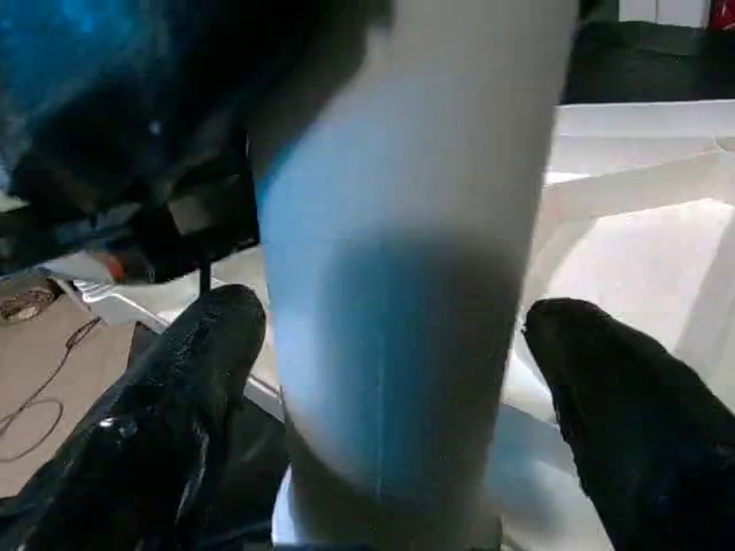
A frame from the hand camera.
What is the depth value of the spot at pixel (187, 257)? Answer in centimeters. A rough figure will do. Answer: approx. 17 cm
